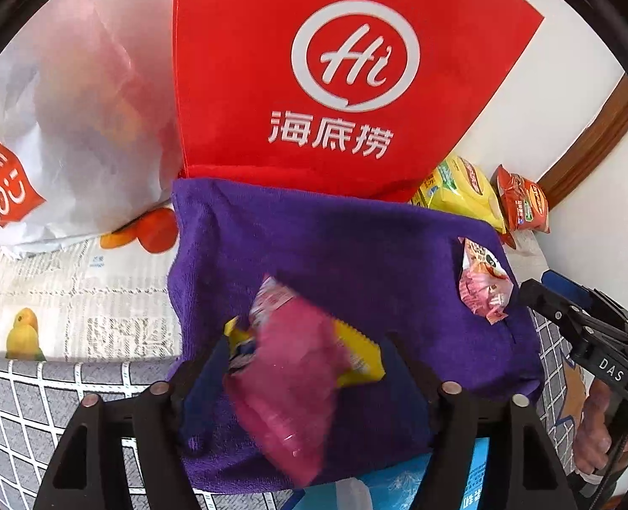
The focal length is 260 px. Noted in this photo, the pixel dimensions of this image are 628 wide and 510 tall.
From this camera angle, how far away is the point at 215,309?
0.157 meters

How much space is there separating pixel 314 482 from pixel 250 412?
2.44 inches

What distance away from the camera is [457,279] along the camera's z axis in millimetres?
245

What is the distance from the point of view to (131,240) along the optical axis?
18.7cm

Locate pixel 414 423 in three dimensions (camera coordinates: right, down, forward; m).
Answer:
(0.033, 0.053, 0.066)

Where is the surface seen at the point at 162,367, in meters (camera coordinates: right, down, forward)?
(-0.103, 0.075, 0.142)

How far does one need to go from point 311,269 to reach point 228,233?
0.237ft

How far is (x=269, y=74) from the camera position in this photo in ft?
0.426

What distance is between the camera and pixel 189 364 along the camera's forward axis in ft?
0.263

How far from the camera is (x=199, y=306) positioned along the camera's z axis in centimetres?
14.8

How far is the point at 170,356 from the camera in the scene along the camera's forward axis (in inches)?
5.94

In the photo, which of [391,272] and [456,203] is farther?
[456,203]

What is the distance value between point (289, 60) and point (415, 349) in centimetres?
23.3

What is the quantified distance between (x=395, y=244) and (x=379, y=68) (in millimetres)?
160

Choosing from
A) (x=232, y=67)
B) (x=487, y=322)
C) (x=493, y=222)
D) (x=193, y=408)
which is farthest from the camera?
(x=493, y=222)

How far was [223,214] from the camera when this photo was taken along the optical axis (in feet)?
0.618

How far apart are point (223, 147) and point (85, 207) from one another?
0.120 metres

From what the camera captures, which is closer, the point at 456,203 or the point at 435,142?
the point at 435,142

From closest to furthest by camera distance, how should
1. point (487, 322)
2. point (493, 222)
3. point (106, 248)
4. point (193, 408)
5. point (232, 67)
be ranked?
point (193, 408), point (232, 67), point (106, 248), point (487, 322), point (493, 222)

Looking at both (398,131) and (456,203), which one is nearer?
(398,131)

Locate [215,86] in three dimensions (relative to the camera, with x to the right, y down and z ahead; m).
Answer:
(-0.060, -0.107, 0.129)

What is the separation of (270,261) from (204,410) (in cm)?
13.8

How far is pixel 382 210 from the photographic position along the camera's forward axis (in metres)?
0.230
